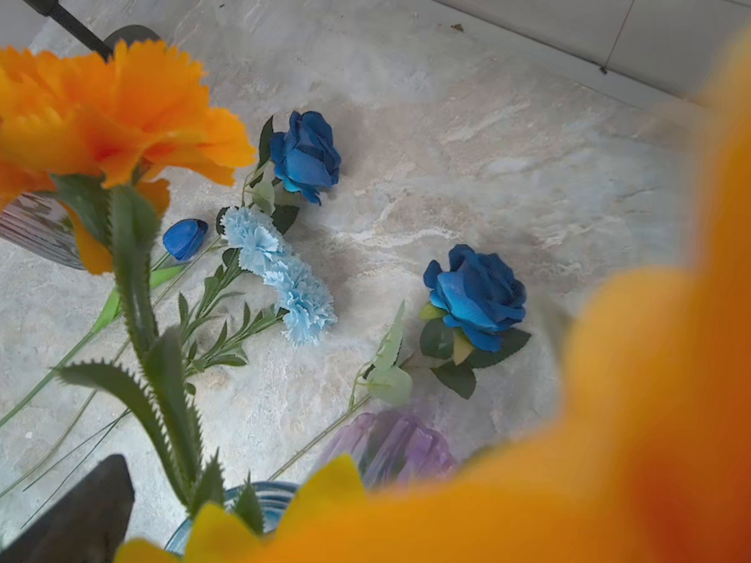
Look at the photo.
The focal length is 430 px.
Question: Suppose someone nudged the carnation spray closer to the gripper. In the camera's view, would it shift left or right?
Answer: right

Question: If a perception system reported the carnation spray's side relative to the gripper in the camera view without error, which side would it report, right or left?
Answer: left

